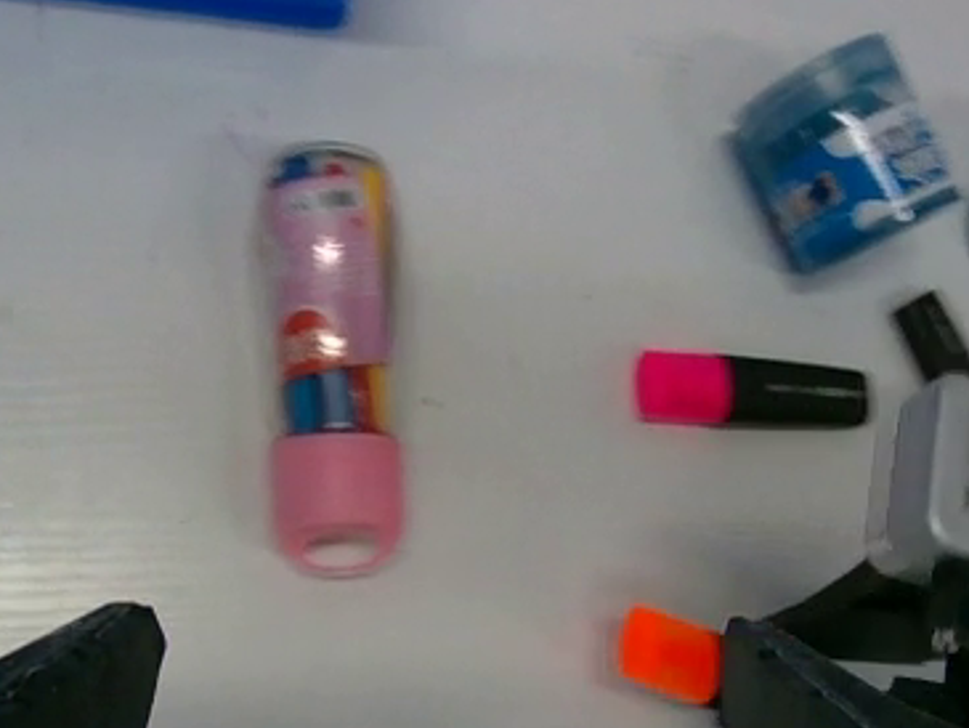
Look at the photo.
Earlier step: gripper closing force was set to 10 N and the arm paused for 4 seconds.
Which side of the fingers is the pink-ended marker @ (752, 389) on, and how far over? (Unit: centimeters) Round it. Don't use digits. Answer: Eleven centimetres right.
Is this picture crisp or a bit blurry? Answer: A bit blurry
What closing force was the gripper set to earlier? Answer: 10 N
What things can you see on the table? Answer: A pink-capped tube, highlighter-style markers, a blue see-through container and part of a blue object
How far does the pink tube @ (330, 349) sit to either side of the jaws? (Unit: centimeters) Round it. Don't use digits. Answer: Four centimetres left.
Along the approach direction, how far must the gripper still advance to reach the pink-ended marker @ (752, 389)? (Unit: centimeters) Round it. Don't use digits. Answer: Twenty-one centimetres.
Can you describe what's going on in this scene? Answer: A gripper's dark fingers reach in from the bottom corners over a pale surface with several colourful items on it. A clear tube with a pink cap and colourful contents lies on the left, while a blue see-through container and black markers with bright ends are on the right. Part of a bright blue object shows at the top left.
